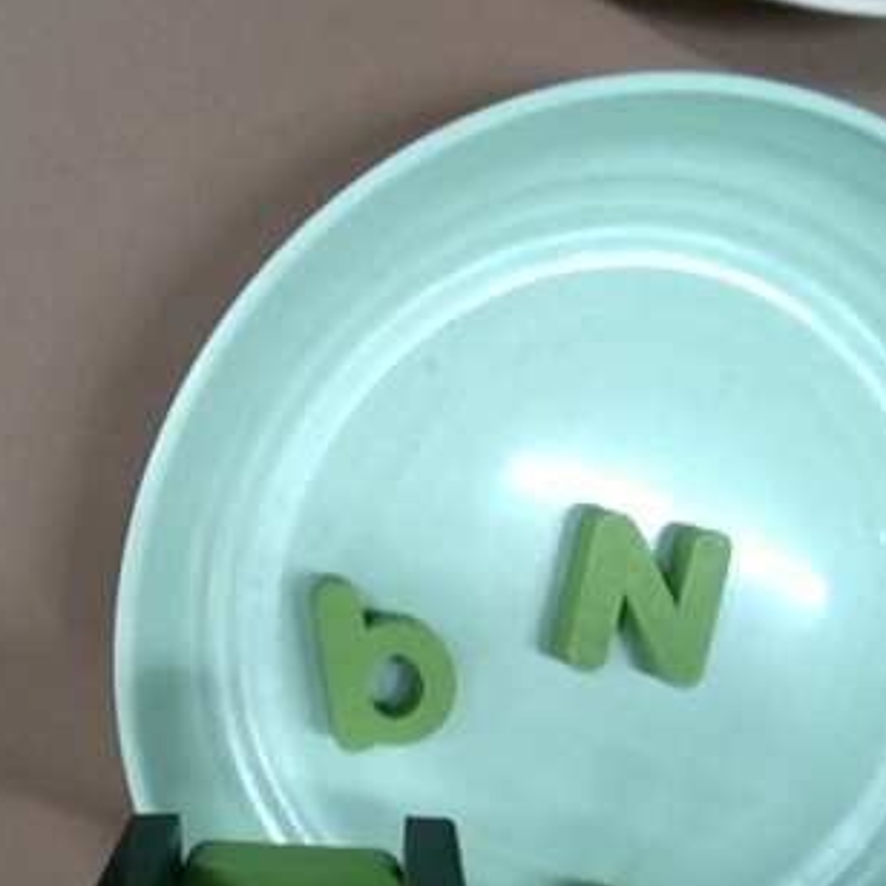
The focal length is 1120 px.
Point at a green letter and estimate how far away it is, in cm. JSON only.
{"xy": [617, 588], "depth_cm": 21.3}
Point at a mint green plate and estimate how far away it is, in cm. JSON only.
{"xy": [726, 306], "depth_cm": 21.6}
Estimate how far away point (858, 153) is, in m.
0.20
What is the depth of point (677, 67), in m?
0.21
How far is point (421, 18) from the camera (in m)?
0.20
